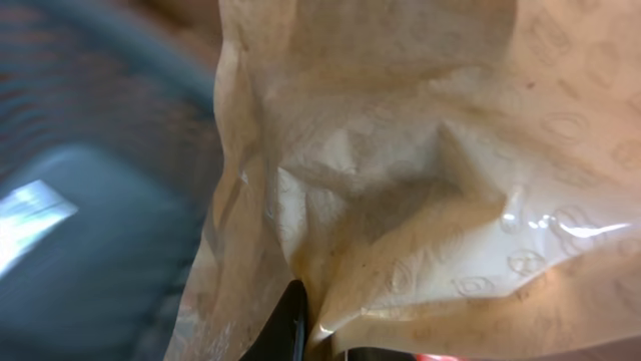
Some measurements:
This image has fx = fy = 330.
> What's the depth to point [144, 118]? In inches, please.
20.0 in
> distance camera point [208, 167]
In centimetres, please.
52.2 cm
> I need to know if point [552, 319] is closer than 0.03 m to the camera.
No
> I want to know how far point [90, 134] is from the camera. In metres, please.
0.446 m
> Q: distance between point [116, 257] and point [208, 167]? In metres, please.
0.181 m
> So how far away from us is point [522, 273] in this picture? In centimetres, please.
7.0 cm
